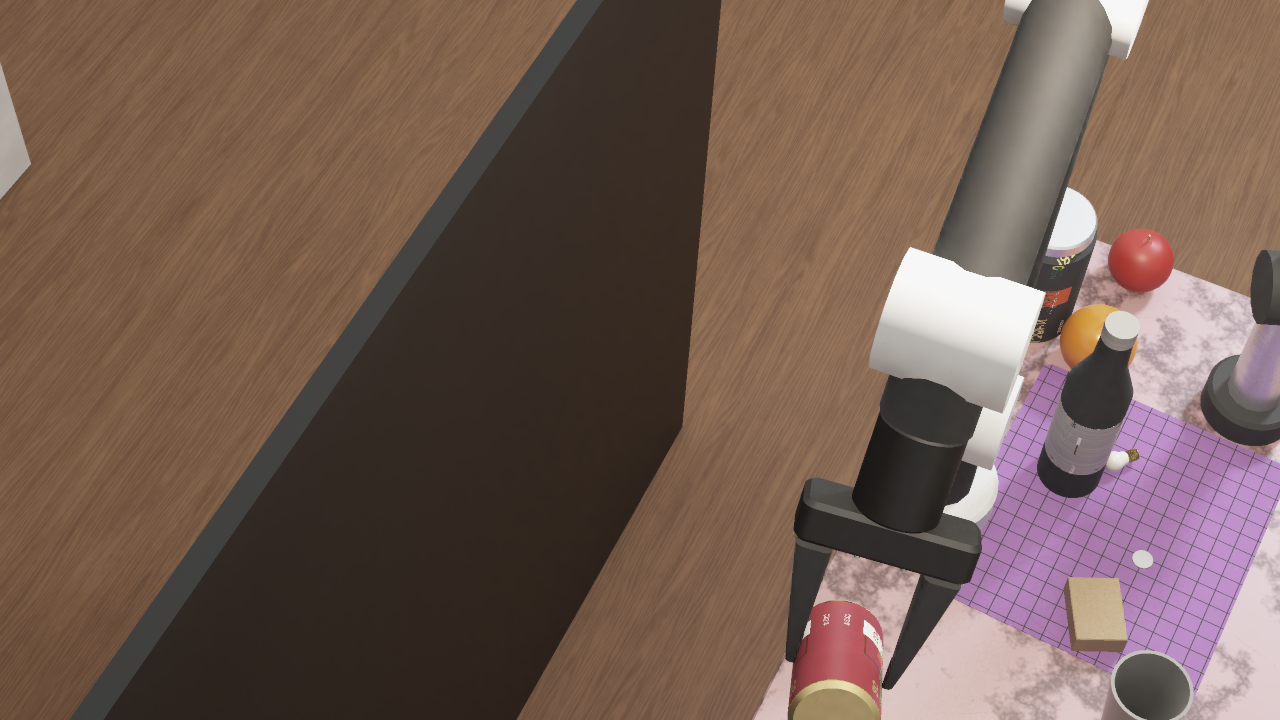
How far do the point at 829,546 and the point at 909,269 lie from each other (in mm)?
211

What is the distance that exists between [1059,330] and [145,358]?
131.2cm

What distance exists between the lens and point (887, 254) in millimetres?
2979

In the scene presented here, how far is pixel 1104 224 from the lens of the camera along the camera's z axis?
9.924ft

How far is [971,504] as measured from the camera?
1.930 meters

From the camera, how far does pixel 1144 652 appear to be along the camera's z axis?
5.819 ft

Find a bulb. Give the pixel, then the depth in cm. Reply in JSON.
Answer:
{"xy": [1121, 459], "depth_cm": 198.5}

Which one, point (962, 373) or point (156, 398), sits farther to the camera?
point (156, 398)

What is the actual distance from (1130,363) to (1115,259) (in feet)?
0.398

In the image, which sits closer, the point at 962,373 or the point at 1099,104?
the point at 962,373

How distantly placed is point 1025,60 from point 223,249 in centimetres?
167.9

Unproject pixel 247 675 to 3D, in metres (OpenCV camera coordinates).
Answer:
(-0.300, 0.241, 1.623)

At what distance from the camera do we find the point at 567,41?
177.4 centimetres

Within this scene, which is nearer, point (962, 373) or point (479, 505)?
point (962, 373)

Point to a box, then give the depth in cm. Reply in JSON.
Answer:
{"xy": [1095, 614], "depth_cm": 188.2}

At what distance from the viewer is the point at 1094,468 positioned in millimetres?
1941

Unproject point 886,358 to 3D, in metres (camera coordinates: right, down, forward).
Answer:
(0.165, -0.001, 1.416)

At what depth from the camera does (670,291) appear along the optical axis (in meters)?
2.440

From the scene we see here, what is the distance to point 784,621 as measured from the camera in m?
2.633
